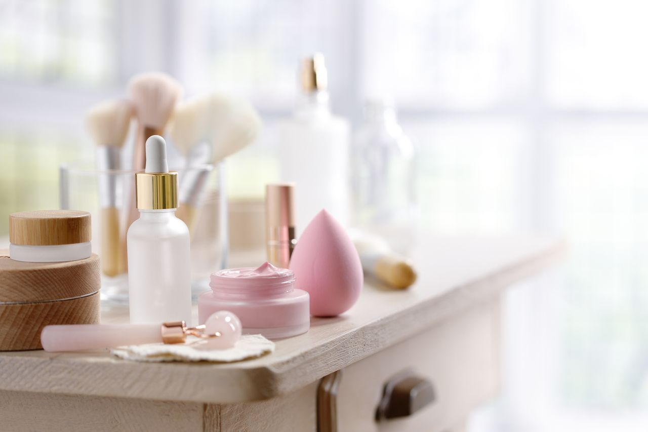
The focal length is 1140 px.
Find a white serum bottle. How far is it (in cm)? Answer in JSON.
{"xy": [159, 245], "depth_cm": 60.6}
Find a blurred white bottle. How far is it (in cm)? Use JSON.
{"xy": [316, 150], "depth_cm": 89.1}
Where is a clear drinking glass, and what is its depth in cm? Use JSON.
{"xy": [117, 218], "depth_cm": 71.3}
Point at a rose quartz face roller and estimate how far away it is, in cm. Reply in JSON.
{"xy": [142, 334], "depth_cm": 58.1}
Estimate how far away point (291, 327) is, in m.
0.608
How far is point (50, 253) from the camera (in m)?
0.591
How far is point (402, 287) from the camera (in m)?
0.764
